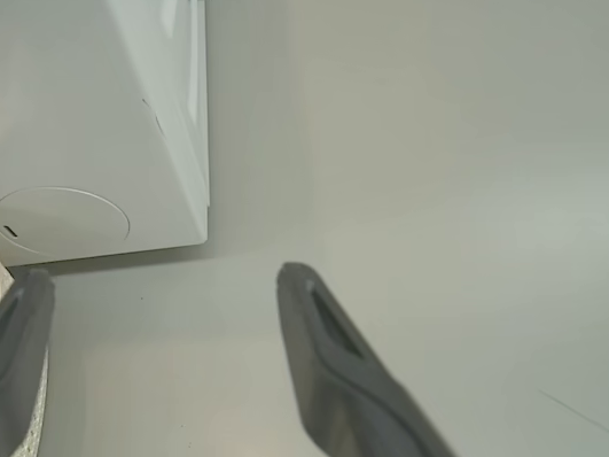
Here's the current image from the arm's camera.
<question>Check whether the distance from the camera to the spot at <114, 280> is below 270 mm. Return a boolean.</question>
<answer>False</answer>
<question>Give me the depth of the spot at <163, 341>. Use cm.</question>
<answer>45.9</answer>
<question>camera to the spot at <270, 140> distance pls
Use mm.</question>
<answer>558</answer>
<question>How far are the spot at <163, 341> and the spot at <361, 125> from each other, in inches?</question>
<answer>10.8</answer>
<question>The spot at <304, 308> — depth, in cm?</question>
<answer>9.6</answer>
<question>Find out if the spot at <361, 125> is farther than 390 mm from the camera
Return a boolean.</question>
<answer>True</answer>
